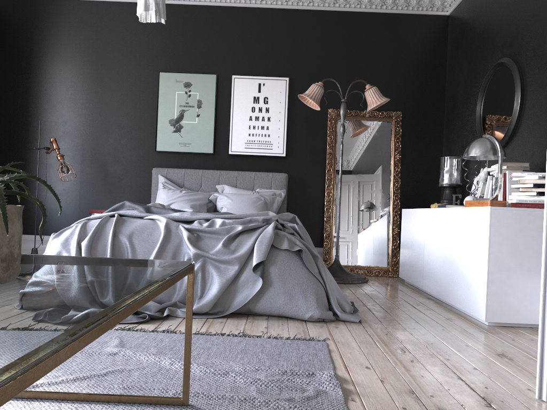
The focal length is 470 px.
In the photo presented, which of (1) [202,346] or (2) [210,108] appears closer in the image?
(1) [202,346]

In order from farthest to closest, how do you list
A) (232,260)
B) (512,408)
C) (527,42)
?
(527,42)
(232,260)
(512,408)

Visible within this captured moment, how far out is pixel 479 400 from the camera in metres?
2.04

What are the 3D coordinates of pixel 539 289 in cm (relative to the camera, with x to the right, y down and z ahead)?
(194, 54, 344)

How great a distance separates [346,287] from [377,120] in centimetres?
245

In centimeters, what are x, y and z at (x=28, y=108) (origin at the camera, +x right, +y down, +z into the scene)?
(-331, -143, 639)

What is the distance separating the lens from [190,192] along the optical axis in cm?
582

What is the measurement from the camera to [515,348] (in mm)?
2920

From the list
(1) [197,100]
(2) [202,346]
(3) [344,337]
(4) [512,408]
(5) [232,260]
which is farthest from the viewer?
(1) [197,100]

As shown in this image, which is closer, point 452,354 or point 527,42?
point 452,354

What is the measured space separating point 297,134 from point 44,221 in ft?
17.6

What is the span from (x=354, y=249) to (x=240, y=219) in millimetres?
2746

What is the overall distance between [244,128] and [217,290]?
337 centimetres

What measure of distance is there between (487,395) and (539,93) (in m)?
2.99

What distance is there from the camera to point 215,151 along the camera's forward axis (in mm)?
6381

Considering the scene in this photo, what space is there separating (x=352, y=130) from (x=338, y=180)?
704 mm

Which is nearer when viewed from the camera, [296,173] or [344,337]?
[344,337]

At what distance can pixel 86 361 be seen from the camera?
7.57ft

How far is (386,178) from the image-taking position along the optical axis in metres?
6.27

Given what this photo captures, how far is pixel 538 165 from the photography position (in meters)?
4.03

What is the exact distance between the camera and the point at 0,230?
3.69 ft

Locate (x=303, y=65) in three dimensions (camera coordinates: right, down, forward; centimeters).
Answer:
(40, -201, 637)

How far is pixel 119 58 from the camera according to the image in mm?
6384
